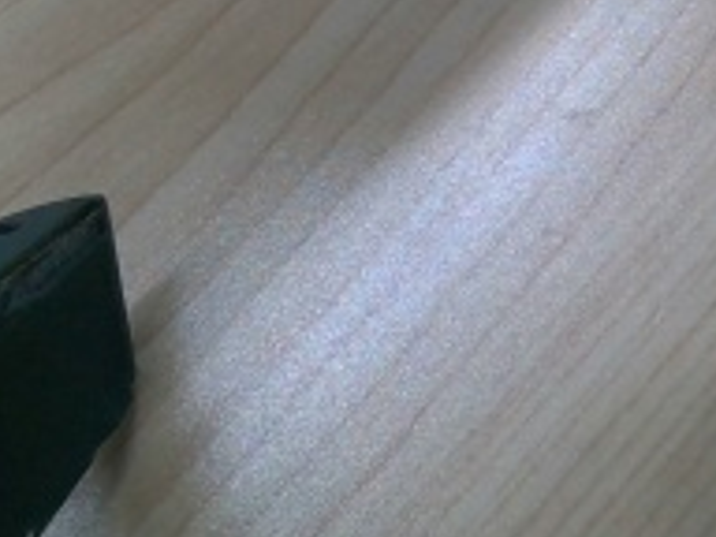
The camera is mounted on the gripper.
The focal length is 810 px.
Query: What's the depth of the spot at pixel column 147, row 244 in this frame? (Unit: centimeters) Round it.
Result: 11 cm
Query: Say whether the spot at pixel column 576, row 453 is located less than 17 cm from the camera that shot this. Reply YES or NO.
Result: YES
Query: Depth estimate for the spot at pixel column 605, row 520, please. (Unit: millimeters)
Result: 90 mm
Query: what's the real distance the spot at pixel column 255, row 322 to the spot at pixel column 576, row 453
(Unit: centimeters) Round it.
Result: 4 cm
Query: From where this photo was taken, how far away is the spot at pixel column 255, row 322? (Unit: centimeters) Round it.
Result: 10 cm
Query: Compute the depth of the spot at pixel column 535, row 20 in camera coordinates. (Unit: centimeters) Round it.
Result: 11 cm
